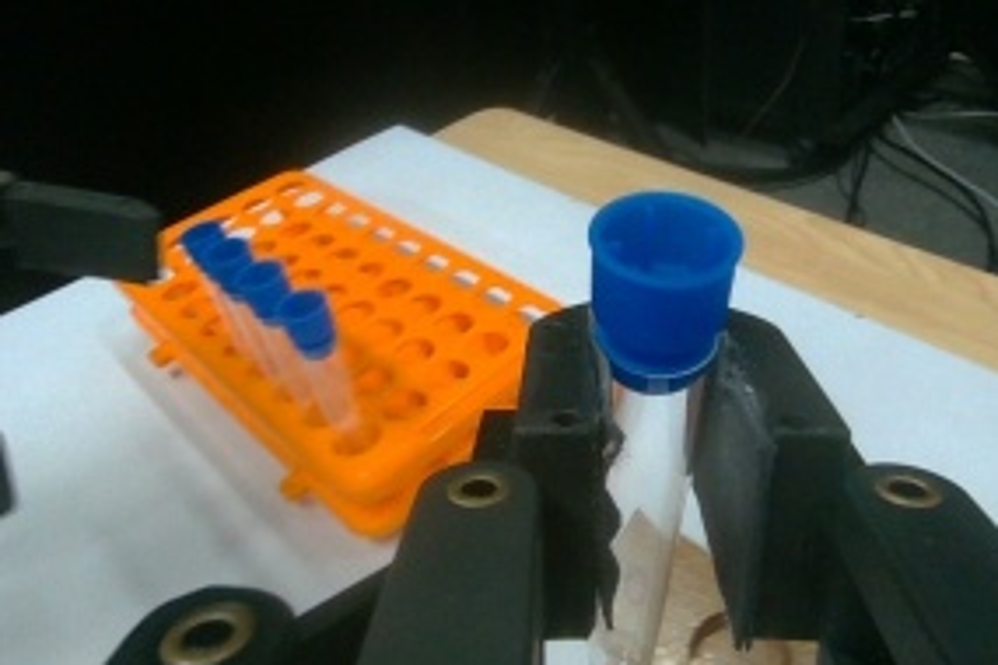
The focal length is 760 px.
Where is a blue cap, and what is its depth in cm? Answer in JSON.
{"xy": [663, 236], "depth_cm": 7.4}
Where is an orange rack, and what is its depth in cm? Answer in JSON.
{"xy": [435, 313], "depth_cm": 34.1}
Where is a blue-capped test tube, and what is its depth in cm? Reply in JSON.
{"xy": [323, 376], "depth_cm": 25.4}
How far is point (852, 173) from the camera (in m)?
1.697
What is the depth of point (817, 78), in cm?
150.4
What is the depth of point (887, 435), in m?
0.321
